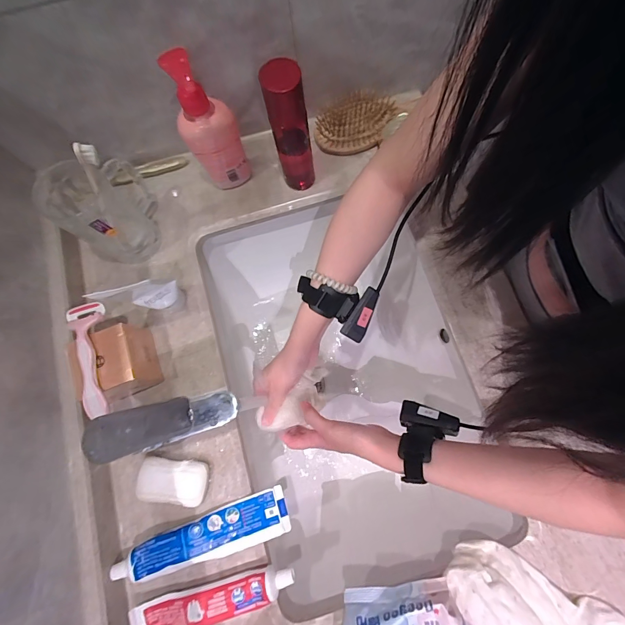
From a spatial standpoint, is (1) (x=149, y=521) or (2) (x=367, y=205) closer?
(2) (x=367, y=205)

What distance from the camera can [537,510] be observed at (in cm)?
28.4

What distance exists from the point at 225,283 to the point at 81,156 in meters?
0.289

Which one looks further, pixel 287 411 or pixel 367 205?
pixel 287 411

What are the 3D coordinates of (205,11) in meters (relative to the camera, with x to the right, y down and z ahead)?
(-0.114, -0.325, 0.366)

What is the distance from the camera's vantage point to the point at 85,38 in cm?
37.0

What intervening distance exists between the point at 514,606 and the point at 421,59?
2.326ft

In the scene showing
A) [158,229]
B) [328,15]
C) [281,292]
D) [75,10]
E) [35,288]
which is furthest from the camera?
[281,292]

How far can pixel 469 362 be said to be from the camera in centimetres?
43.2

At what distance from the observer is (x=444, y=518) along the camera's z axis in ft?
1.550

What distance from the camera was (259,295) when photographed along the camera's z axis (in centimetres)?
63.5

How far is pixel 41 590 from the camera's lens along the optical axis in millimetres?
338

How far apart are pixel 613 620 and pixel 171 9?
815 millimetres

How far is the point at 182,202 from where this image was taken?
0.518 metres

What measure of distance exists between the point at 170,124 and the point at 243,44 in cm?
15.5

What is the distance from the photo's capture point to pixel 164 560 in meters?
0.393

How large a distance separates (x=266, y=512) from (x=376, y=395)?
0.855ft

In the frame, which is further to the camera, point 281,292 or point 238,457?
point 281,292

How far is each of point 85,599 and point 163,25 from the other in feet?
2.030

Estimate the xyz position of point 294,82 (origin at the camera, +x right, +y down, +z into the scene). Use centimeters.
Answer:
(-1.8, -24.0, 34.8)

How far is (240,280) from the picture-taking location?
2.000 ft

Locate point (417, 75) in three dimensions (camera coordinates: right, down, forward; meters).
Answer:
(0.168, -0.373, 0.512)

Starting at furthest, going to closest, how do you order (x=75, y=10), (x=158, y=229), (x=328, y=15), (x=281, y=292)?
(x=281, y=292)
(x=158, y=229)
(x=328, y=15)
(x=75, y=10)
